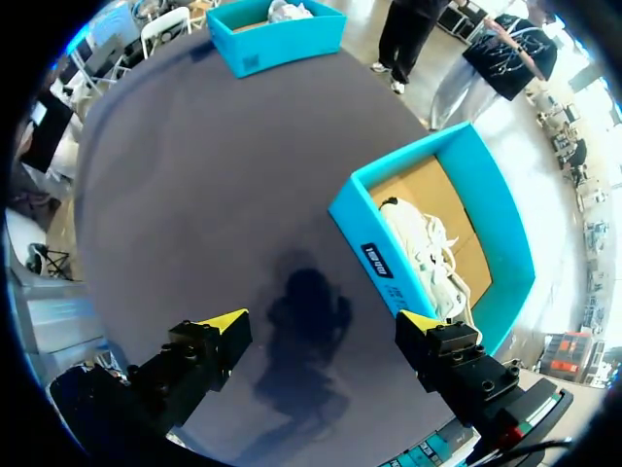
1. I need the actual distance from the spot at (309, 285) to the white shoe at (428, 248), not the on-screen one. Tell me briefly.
My estimate is 7.7 inches.
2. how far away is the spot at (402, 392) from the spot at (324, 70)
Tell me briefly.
Just about 31.0 inches.
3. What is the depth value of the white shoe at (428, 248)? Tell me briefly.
10.8 inches, roughly.
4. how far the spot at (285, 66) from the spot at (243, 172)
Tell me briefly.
approx 13.0 inches
